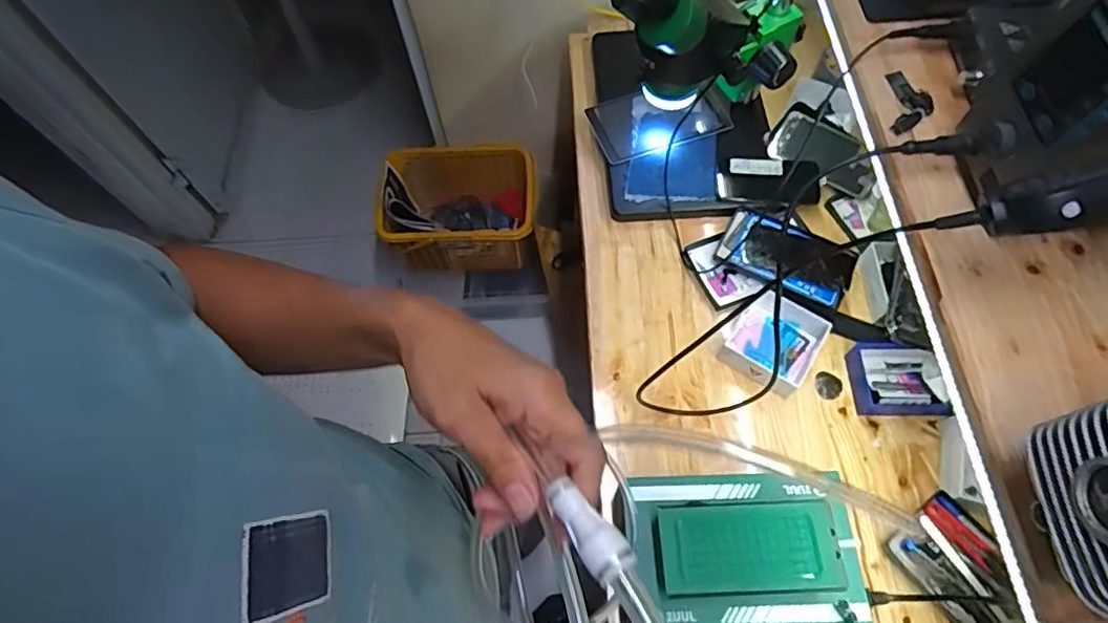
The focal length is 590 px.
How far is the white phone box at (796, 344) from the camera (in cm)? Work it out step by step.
Opposite edges: (728, 324), (809, 372)
True size ≈ 12.2 cm
Size in pixels = sqrt((809 - 728)^2 + (372 - 324)^2) = 94 px
Depth = focal length * true size / size in pixels = 590 * 12.2 / 94 = 76.6 cm
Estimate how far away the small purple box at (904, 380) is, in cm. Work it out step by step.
Opposite edges: (849, 381), (943, 381)
True size ≈ 11.9 cm
Size in pixels = 943 - 849 = 94 px
Depth = focal length * true size / size in pixels = 590 * 11.9 / 94 = 74.7 cm
